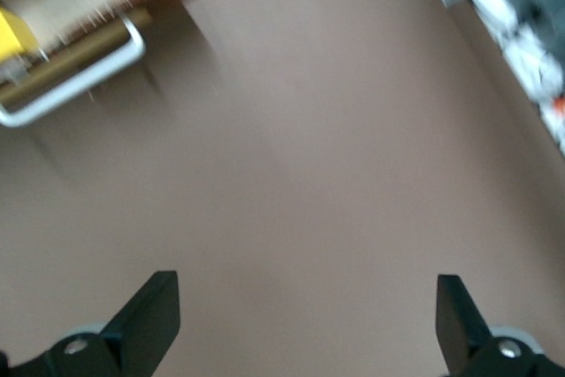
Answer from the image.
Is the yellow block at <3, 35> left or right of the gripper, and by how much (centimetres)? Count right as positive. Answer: -31.8
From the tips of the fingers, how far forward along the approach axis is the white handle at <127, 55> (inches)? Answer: 12.5
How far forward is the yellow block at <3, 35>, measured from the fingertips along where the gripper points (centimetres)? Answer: 28.2
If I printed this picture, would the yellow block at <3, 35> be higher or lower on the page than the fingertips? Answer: higher
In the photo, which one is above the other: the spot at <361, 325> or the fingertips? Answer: the fingertips
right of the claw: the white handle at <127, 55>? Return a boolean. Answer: false
